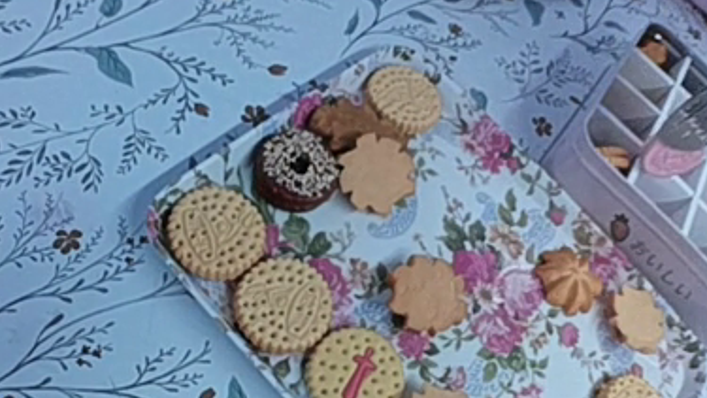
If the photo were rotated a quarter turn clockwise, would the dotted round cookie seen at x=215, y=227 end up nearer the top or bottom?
top
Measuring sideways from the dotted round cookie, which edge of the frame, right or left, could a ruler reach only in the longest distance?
right
